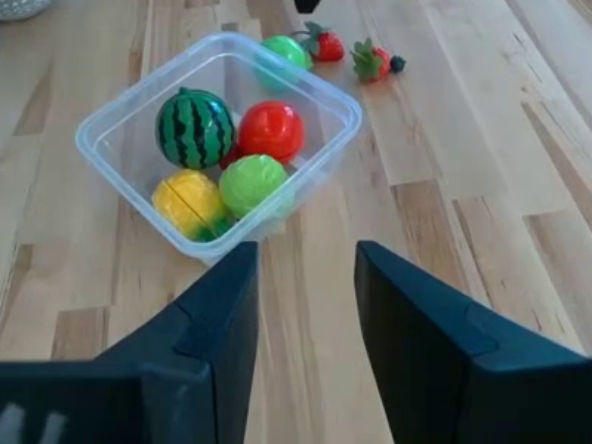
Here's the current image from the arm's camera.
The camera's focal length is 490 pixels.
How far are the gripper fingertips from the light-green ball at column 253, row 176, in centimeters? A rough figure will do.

It's 25 cm.

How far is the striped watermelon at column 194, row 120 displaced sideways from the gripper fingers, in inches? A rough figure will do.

Roughly 3 in left.

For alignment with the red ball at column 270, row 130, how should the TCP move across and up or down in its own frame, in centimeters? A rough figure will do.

The gripper should go 1 cm left and 5 cm down.

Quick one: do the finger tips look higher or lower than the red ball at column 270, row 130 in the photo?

The finger tips are lower in the photo.

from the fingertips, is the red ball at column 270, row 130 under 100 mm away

nope

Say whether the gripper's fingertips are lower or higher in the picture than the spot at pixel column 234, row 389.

In the picture, the gripper's fingertips appear higher than the spot at pixel column 234, row 389.

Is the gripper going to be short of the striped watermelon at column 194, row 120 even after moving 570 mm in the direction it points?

nope

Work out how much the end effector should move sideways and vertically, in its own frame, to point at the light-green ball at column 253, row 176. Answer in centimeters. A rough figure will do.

Move 2 cm left and 7 cm down.

